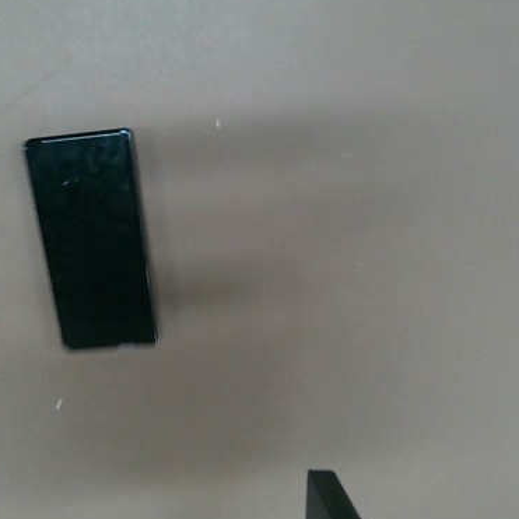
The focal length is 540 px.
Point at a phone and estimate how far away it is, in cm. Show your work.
Location: (87, 195)
Edges: (77, 134), (104, 346)
Size in pixels = sqrt((104 - 77)^2 + (346 - 134)^2) = 214 px
Actual size: about 15.6 cm
Distance from the camera = focal length * actual size / size in pixels = 540 * 15.6 / 214 = 39.4 cm
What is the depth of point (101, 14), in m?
0.331
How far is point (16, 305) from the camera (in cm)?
40.3
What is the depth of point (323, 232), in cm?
38.4
